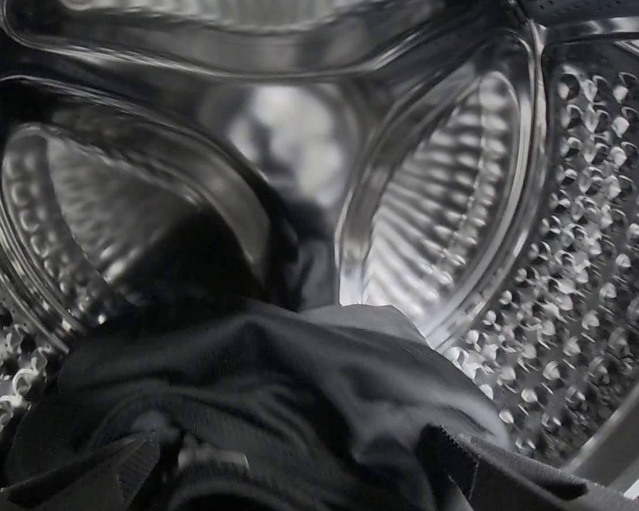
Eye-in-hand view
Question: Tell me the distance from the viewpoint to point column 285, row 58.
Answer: It's about 164 millimetres away.

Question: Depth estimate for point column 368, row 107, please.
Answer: I'd say 184 millimetres.

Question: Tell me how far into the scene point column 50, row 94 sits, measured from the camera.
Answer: 140 millimetres, roughly.

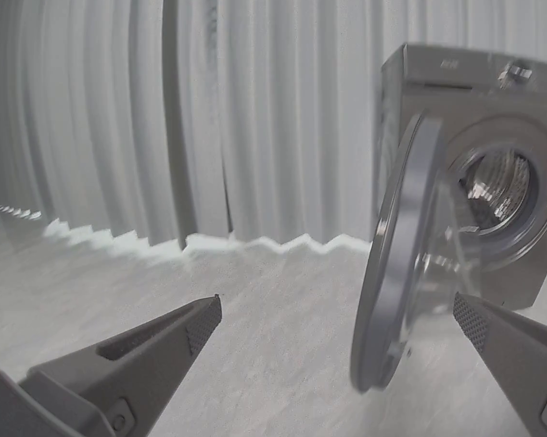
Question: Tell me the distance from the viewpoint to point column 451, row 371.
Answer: It's about 568 millimetres away.

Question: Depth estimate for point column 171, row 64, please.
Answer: I'd say 949 millimetres.

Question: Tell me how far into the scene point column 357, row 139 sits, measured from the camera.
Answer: 977 millimetres, roughly.

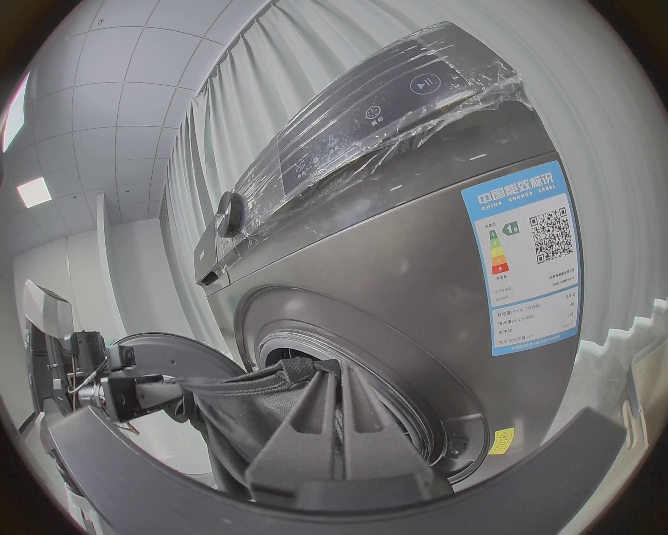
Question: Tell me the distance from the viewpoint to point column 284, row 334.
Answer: It's about 230 millimetres away.

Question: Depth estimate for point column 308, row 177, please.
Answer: I'd say 127 millimetres.

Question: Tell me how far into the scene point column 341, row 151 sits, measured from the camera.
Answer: 106 millimetres, roughly.

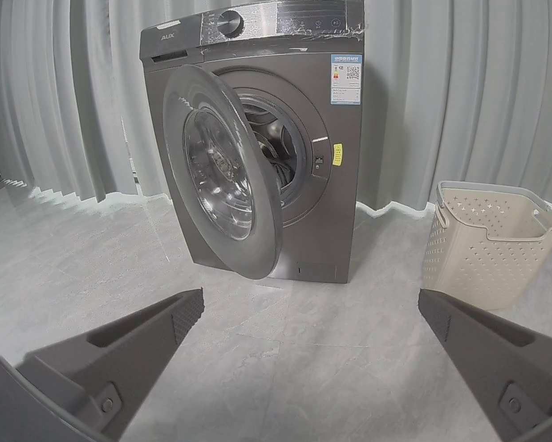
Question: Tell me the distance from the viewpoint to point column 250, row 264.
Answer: It's about 477 millimetres away.

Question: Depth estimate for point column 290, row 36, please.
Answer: I'd say 387 millimetres.

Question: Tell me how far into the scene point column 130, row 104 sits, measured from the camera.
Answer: 1109 millimetres, roughly.

